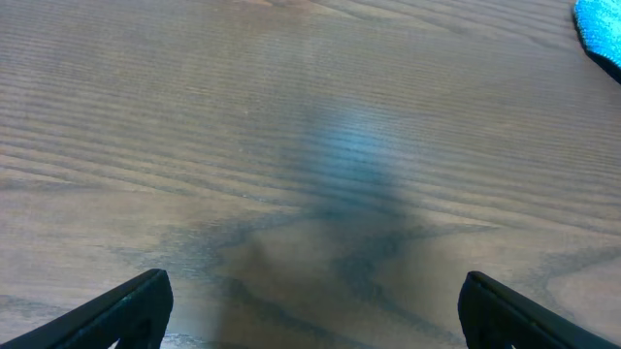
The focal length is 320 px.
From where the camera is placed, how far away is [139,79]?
0.22 meters

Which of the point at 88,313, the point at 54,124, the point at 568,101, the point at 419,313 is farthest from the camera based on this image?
the point at 568,101

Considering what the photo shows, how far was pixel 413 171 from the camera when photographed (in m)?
0.21

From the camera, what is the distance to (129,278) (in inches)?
6.53

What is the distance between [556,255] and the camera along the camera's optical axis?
0.20 m

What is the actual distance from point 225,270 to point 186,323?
3.1 cm

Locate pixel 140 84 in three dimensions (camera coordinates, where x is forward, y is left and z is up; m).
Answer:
(0.218, 0.121, 0.063)

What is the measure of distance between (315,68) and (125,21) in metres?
0.15

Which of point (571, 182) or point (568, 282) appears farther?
point (571, 182)

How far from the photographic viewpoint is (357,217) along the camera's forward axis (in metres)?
0.20

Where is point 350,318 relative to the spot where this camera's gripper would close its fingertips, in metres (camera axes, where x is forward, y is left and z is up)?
(0.075, -0.021, -0.044)

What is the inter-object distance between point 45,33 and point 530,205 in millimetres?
366

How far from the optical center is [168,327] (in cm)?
15.8

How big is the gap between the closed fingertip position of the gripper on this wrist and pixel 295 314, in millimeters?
83

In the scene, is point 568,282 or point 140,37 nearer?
point 568,282

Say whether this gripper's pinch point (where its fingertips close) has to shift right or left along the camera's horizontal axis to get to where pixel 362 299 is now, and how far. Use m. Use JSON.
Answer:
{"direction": "right", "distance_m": 0.028}

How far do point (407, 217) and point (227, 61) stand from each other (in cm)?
17.1

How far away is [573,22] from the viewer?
306mm

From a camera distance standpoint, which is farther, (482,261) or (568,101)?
(568,101)

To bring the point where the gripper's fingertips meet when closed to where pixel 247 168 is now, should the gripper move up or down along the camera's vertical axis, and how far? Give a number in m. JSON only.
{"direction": "up", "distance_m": 0.038}

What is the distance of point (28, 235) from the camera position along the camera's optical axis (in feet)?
0.56

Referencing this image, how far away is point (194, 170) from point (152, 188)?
26mm

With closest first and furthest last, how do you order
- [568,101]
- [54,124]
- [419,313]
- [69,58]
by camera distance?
[419,313] → [54,124] → [69,58] → [568,101]

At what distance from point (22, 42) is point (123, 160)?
0.418 ft

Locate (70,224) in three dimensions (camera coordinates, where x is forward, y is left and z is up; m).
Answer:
(0.174, 0.135, -0.027)

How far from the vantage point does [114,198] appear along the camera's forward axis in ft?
0.60

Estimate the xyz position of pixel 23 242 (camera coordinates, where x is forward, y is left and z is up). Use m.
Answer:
(0.167, 0.155, -0.036)
